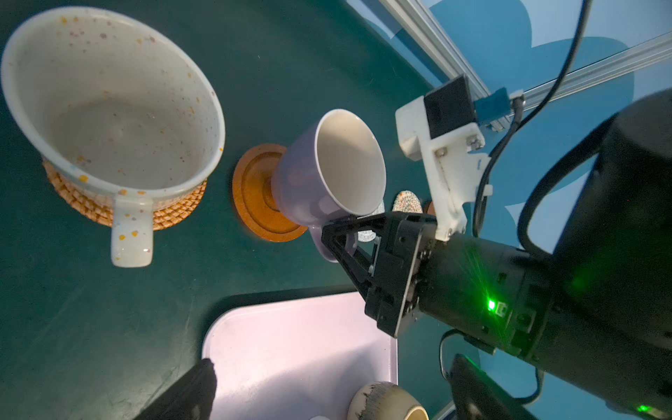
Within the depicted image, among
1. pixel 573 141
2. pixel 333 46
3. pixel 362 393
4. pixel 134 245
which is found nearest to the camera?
pixel 134 245

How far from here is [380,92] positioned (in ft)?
1.420

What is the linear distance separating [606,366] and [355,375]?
1.010 feet

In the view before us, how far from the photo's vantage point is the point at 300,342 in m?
0.293

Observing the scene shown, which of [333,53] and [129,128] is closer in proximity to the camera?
[129,128]

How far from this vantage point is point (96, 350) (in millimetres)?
178

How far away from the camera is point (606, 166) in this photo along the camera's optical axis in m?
0.082

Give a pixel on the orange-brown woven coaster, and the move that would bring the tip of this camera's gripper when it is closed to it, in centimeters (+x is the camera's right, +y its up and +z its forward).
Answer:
(174, 212), offset (-14.1, 6.3, 11.8)

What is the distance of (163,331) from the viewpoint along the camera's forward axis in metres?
0.206

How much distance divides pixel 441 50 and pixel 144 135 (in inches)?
19.10

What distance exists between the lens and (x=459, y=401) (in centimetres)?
8.3

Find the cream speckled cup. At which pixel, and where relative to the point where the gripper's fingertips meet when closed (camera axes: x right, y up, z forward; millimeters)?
[109,109], offset (-173, 138, 89)

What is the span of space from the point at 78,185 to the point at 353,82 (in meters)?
0.373

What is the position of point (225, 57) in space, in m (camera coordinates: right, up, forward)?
(-0.115, 0.171, 0.254)

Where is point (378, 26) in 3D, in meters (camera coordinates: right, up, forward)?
(0.087, 0.352, 0.440)

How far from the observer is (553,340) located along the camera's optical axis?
10.6 centimetres

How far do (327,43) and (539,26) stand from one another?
1.402 ft

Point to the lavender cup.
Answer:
[327,174]

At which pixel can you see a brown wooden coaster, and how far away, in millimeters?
(254, 203), 259 millimeters

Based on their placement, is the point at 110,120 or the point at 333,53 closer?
the point at 110,120

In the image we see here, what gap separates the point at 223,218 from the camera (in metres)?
0.243
